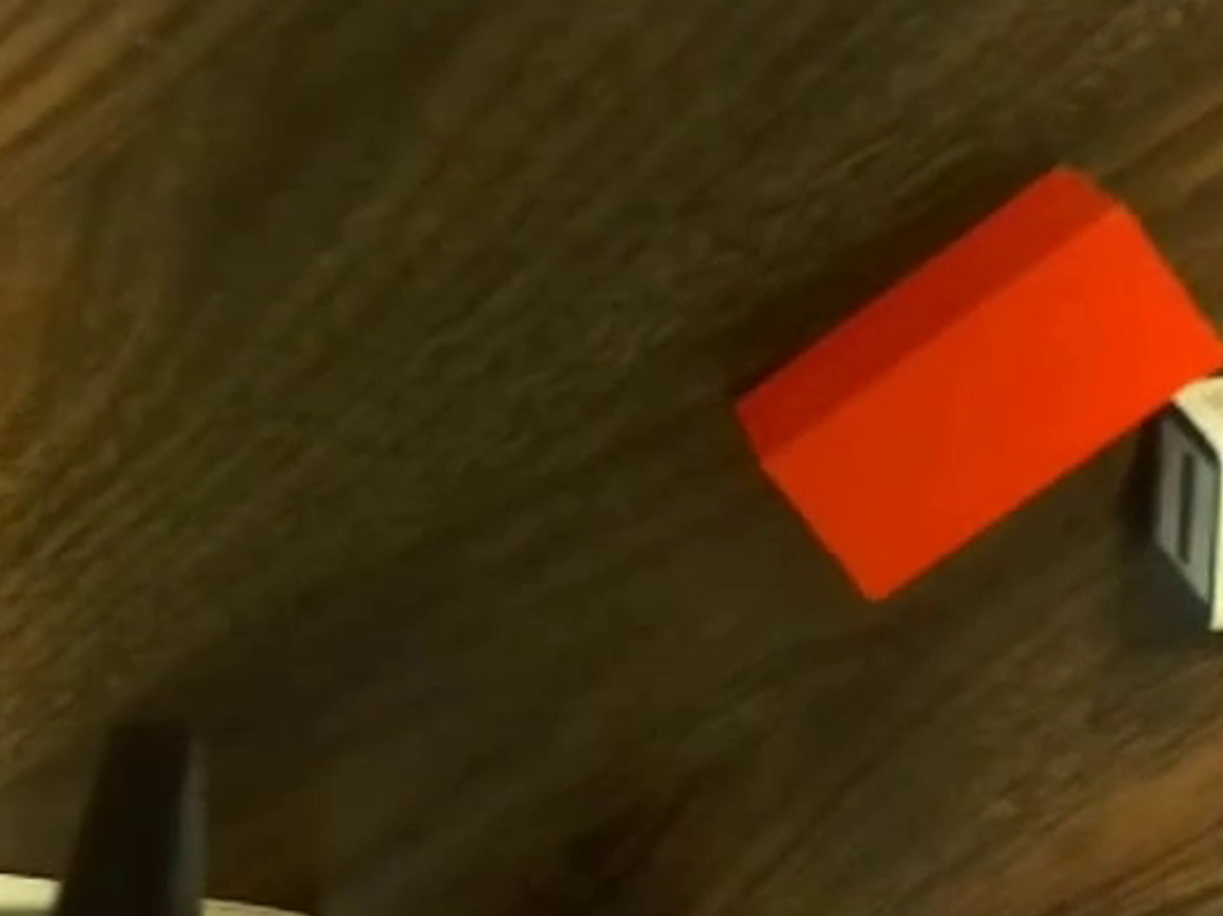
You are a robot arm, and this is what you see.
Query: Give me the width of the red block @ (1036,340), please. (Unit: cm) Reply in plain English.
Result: From the image, the width of the red block @ (1036,340) is estimated at 3.7 centimeters.
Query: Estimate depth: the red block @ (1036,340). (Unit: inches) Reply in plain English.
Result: The red block @ (1036,340) lies at roughly 10.7 inches from the camera.
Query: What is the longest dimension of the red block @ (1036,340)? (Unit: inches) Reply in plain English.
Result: The length of the red block @ (1036,340) is about 2.3 inches.
